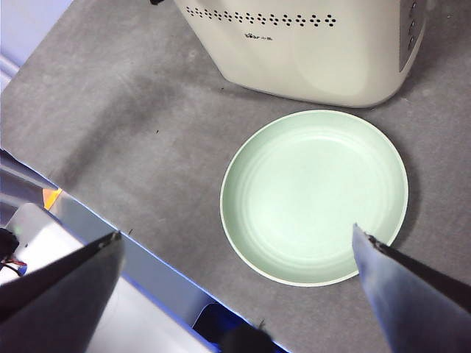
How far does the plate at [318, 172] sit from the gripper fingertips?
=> Approximately 10.5 inches
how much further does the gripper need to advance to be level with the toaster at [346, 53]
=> Approximately 8.3 inches
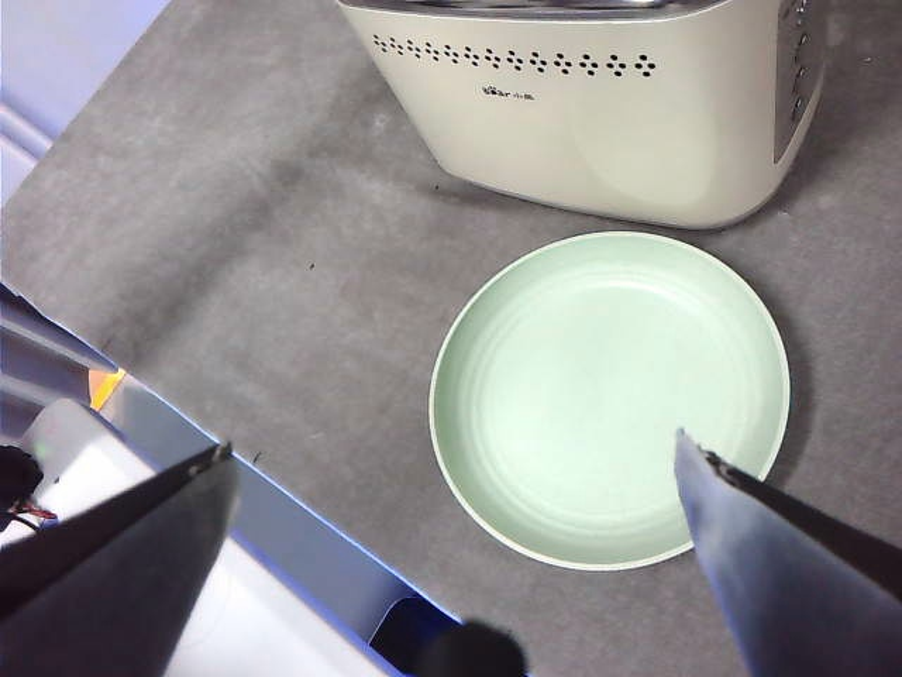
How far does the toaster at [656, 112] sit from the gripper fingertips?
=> Approximately 9.3 inches
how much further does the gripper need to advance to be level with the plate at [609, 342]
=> Approximately 9.7 inches
